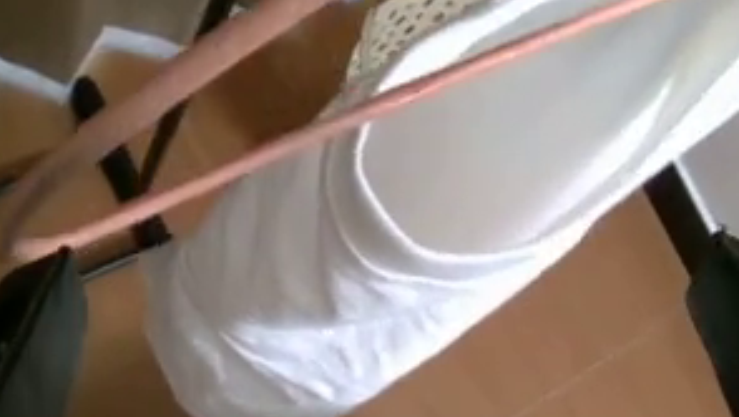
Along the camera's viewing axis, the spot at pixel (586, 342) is 150.3cm out.
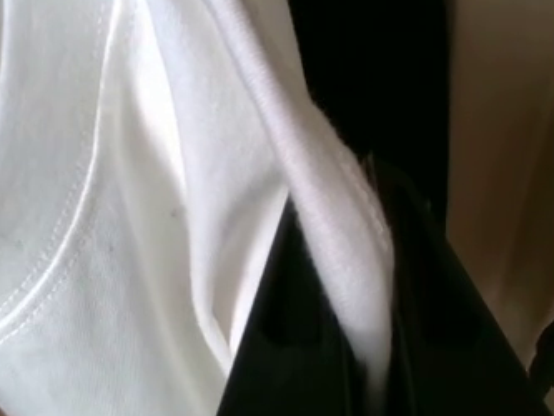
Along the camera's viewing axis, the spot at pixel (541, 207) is 67.7cm out.
